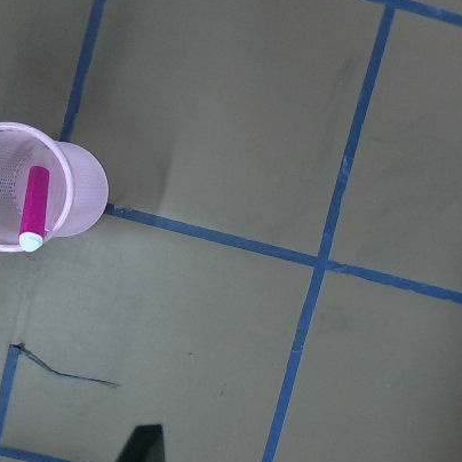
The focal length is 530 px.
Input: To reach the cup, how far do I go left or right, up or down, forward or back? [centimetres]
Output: 24.6 cm to the left, then 7.3 cm up, then 29.8 cm forward.
